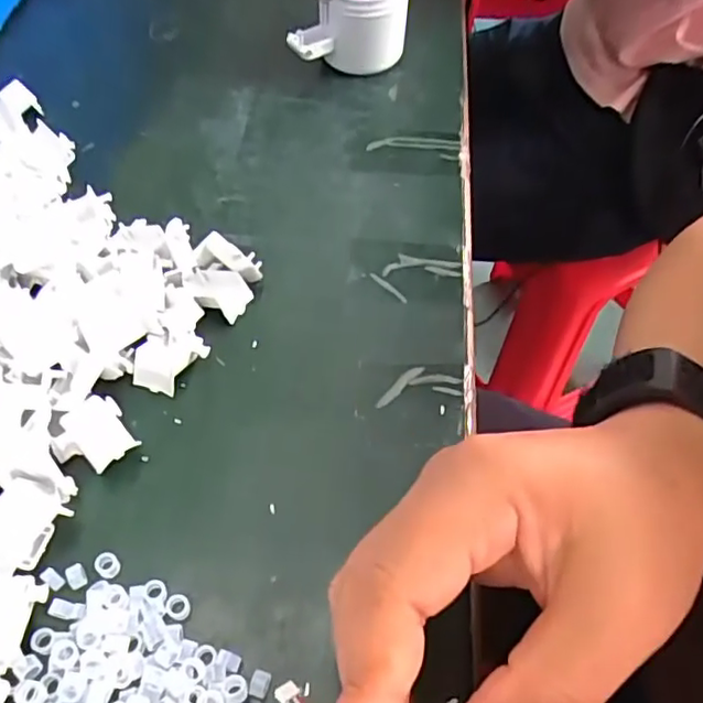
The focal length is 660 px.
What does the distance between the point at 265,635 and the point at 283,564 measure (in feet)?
0.09

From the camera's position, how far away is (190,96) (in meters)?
0.44

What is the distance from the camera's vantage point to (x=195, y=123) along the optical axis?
0.42 meters

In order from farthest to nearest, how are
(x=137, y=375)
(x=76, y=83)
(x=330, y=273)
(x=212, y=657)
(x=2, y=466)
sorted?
(x=76, y=83)
(x=330, y=273)
(x=137, y=375)
(x=2, y=466)
(x=212, y=657)

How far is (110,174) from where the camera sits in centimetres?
39.5

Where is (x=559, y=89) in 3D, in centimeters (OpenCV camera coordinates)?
(22.9, -28.9, 76.1)

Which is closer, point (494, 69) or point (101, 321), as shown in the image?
point (101, 321)

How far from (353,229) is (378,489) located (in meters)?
0.16

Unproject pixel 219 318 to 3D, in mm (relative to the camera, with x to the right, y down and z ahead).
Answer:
(-66, -16, 326)

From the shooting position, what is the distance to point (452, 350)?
323 millimetres

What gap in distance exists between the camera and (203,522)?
0.27 metres

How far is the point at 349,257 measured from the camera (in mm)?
360

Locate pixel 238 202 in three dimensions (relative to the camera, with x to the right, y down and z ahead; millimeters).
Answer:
(-67, -87, 389)

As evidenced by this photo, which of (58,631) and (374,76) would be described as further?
(374,76)

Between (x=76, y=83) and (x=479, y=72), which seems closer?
(x=76, y=83)

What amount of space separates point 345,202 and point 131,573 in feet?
0.78

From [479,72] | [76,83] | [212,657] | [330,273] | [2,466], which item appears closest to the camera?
[212,657]

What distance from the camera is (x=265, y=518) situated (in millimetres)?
267

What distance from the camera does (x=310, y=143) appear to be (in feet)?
1.36

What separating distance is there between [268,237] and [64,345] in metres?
0.13

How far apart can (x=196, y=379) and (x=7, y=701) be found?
15.0 centimetres

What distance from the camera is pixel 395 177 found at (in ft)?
1.32

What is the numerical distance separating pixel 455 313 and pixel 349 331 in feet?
0.18
